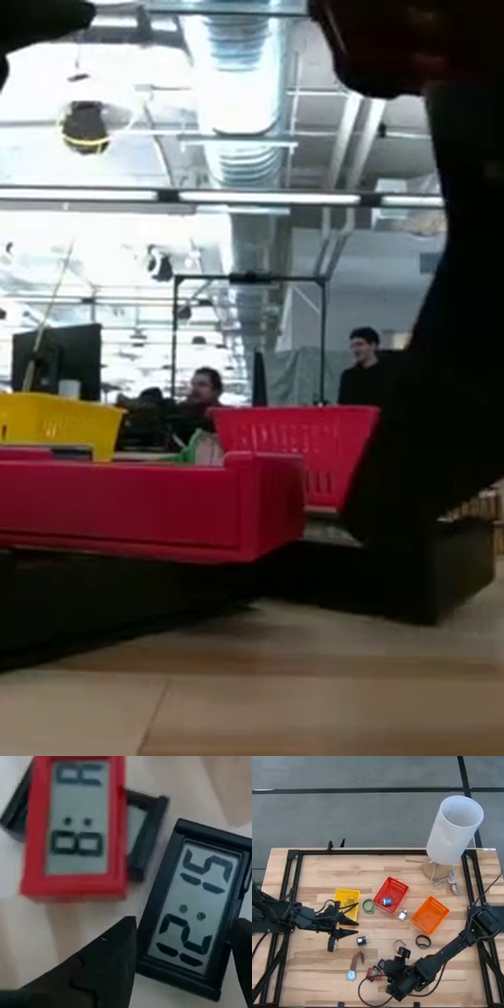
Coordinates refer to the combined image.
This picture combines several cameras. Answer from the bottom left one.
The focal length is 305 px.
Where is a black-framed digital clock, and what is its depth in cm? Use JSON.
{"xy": [195, 909], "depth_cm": 11.5}
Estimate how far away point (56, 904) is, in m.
0.126
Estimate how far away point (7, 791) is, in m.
0.141
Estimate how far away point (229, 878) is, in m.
0.118
